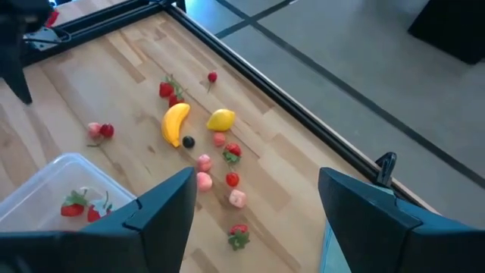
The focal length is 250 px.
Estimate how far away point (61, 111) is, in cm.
50.7
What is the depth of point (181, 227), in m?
0.08
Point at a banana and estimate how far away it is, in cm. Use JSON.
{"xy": [174, 123], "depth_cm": 48.2}
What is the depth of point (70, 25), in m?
0.62
